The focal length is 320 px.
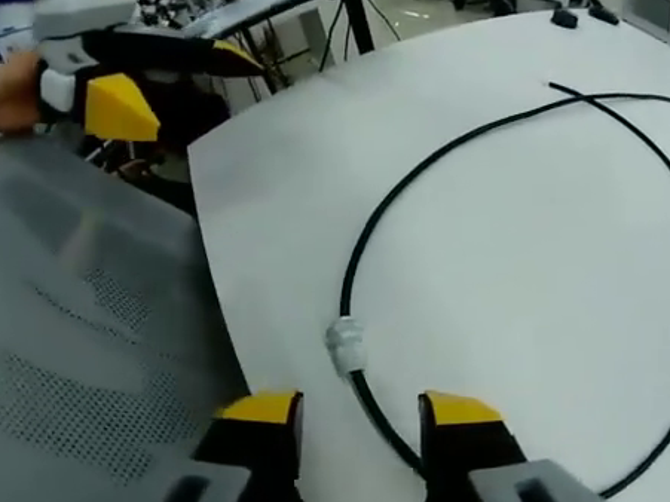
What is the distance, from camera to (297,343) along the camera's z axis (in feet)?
0.648

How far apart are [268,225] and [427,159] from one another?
5.84 inches

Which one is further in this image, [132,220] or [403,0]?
[403,0]

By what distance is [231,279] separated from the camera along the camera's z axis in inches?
9.66

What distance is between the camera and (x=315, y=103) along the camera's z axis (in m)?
0.374

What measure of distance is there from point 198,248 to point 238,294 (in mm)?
95

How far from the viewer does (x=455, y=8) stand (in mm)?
2713

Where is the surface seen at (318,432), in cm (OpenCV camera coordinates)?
(-1.2, 10.6, 16.1)

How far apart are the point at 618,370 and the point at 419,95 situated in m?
0.334

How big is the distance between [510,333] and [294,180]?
22.5cm

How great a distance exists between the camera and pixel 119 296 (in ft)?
0.641

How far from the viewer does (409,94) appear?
1.081ft

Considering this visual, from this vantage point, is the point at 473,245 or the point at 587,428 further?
the point at 473,245

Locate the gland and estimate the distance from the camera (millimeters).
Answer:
(343, 346), 173 millimeters

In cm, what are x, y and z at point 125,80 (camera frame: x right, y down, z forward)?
(-10.7, -8.4, 11.3)

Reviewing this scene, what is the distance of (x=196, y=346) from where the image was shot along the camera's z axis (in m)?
0.225

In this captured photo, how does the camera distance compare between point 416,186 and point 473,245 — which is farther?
point 416,186

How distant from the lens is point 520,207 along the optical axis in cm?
20.5
